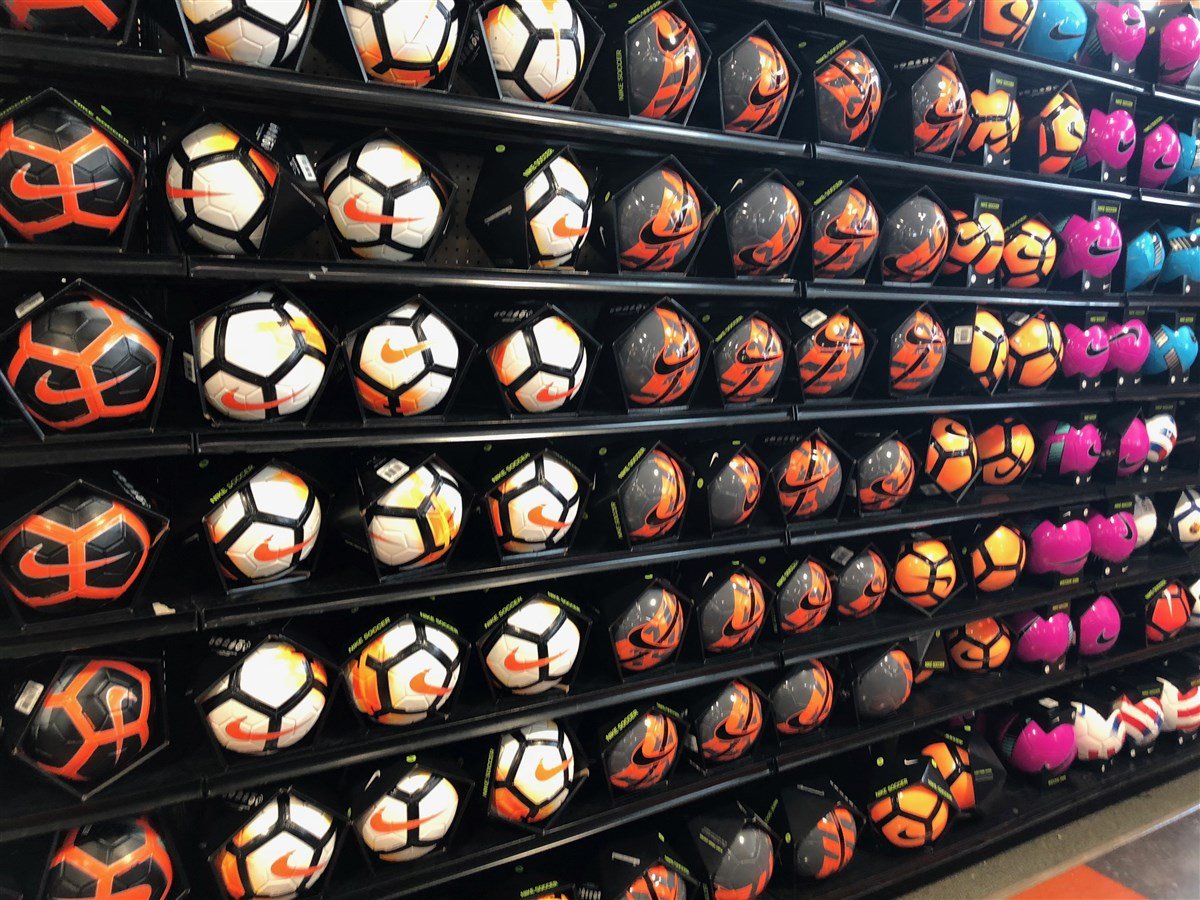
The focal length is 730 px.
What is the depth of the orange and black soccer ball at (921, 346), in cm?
246.5
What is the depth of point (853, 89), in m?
2.156
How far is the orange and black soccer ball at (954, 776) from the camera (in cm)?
267.4
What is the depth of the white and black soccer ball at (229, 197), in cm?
151.0
